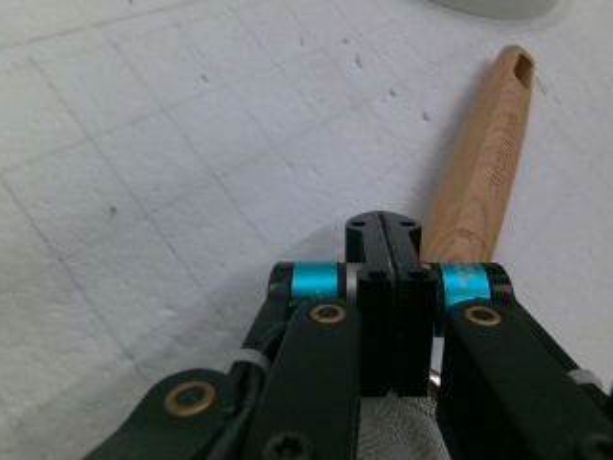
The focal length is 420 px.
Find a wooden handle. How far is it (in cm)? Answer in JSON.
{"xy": [470, 202], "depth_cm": 10.9}
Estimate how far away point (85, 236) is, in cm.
9.2
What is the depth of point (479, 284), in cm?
8.0
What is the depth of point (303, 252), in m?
0.11
